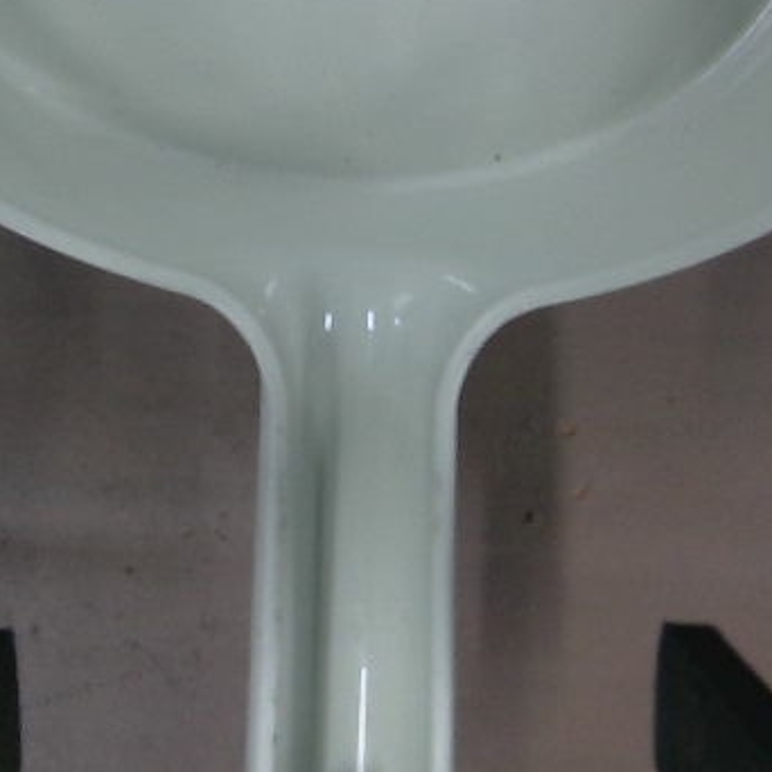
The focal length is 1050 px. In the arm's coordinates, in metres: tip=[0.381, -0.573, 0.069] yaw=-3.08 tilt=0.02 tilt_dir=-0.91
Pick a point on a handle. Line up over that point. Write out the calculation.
Handle: pixel (351, 567)
Where the gripper would land: (332, 648)
Gap right in the picture ~ 0.003 m
Gap up in the picture ~ 0.012 m
Picture right, in the arm's axes = (cos(yaw), sin(yaw)) = (cos(-3.08), sin(-3.08)) = (-0.998, -0.062)
Picture up, in the arm's axes = (-sin(yaw), cos(yaw)) = (0.062, -0.998)
Move = gap right * picture right + gap up * picture up = 0.003 * (-0.998, -0.062) + 0.012 * (0.062, -0.998) = (-0.002, -0.012) m
New position = tip + move = (0.381, -0.573) + (-0.002, -0.012) = (0.379, -0.585) m
Length of the move = sqrt((-0.002)**2 + (-0.012)**2) = 0.012 m
Lined up to begin with (within 0.02 m)? 0.012 < 0.02, so yes
